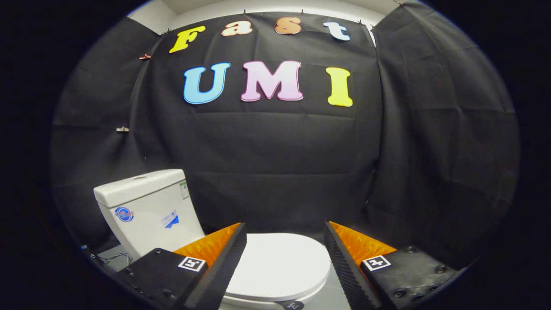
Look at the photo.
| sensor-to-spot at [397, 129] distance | 69.2cm. |
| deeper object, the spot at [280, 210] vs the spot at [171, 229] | The spot at [280, 210]. |
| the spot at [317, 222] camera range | 100.0cm. |
